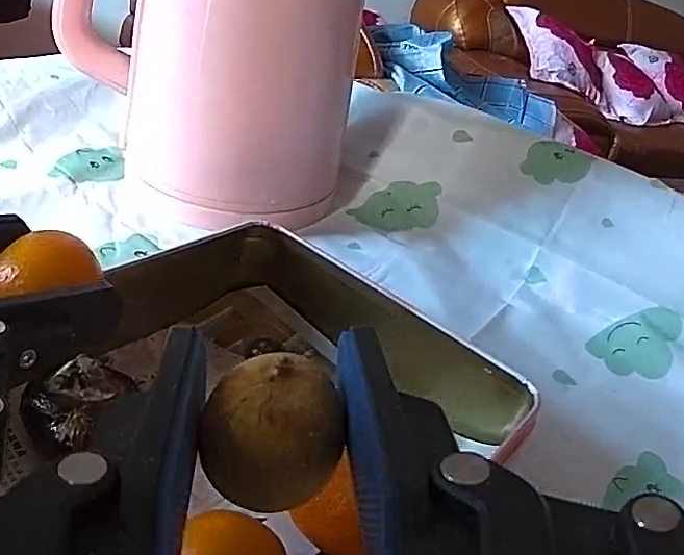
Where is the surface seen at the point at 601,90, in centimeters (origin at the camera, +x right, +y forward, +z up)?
(105.2, 232.7, 70.6)

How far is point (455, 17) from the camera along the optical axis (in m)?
2.361

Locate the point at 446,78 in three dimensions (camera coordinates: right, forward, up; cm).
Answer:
(23.6, 134.7, 43.0)

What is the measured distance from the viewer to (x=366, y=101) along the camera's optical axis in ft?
1.514

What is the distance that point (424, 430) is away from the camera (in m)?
0.095

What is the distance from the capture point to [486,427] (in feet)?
0.792

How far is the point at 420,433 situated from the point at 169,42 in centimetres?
29.2

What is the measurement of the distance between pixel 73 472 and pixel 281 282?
22.0 cm

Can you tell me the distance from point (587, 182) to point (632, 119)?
2282 millimetres

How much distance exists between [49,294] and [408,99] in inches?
14.24

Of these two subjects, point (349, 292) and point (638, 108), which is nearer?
point (349, 292)

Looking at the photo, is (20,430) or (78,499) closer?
(78,499)

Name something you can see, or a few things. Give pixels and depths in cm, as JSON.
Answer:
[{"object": "brownish-green round fruit", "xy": [272, 437], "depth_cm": 10.4}, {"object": "tray", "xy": [362, 297], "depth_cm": 26.6}]

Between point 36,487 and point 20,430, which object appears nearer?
point 36,487

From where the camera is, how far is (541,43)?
7.428 ft

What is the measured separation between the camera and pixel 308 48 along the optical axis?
32.2 centimetres

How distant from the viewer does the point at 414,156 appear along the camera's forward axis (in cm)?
43.0

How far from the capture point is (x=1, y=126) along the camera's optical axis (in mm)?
383
